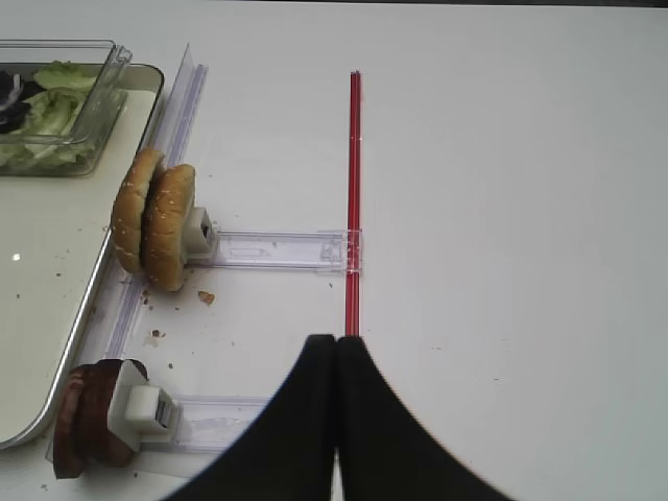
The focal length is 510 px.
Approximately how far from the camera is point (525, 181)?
1.441ft

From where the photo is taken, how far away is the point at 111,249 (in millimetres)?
382

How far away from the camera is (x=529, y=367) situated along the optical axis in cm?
33.9

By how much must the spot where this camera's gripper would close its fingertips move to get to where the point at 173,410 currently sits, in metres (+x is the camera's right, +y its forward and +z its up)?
(-0.098, 0.188, -0.081)

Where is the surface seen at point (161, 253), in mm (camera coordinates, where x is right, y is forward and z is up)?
(-113, 329, -12)

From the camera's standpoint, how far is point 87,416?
26.7cm

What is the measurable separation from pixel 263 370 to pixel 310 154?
201mm

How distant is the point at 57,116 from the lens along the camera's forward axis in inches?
17.76

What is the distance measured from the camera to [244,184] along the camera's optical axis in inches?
17.09

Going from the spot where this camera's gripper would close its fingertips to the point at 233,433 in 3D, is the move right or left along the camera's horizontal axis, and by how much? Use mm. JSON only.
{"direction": "left", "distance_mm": 63}

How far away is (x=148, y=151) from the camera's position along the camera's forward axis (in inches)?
13.75

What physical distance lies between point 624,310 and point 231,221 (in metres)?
0.300

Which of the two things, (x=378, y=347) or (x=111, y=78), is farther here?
(x=111, y=78)

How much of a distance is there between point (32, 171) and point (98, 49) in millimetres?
138

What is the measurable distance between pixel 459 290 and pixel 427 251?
0.040m

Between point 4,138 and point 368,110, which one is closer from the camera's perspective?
point 4,138

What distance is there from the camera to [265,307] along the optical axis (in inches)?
14.42

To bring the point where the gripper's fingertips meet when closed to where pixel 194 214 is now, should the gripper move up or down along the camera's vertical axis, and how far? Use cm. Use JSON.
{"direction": "up", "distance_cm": 3.9}

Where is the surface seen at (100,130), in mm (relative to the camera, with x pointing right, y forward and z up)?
(-207, 449, 91)

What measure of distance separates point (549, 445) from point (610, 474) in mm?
37

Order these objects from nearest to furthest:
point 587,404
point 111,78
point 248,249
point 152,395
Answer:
point 152,395 → point 587,404 → point 248,249 → point 111,78

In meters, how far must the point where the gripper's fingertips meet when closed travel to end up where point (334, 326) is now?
0.239

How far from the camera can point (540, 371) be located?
1.110 feet

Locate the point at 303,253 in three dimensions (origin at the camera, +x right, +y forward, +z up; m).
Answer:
(-0.026, 0.392, -0.014)

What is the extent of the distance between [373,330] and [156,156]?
0.625ft

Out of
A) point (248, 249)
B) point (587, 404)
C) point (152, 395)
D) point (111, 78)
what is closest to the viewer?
point (152, 395)

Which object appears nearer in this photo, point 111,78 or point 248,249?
point 248,249
